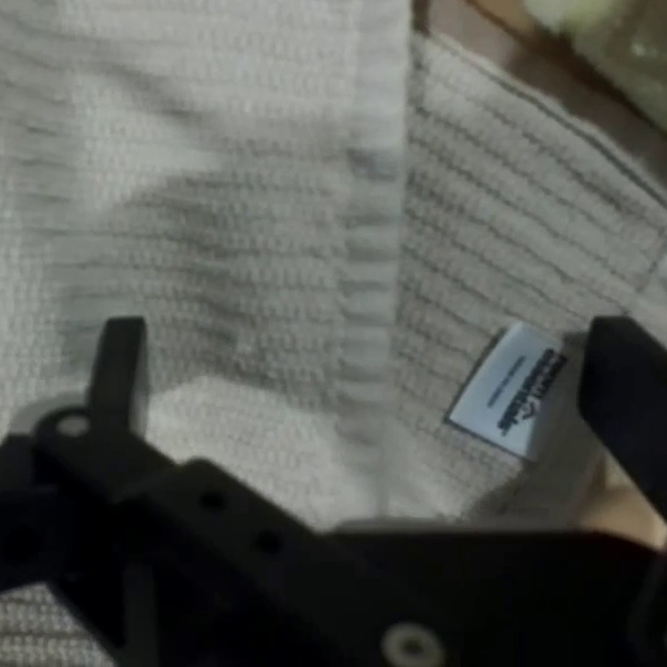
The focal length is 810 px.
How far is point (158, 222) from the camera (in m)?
0.162
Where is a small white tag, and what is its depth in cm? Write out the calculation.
Pixel: (519, 393)
Endpoints: (489, 441), (556, 339)
Size in the image = √((556 - 489)² + (441 - 339)²) = 122 px
Actual size ≈ 2.6 cm
Depth = focal length × actual size / size in the image = 810 × 2.6 / 122 = 17.3 cm
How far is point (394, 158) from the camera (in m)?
0.161
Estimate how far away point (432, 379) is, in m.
0.170
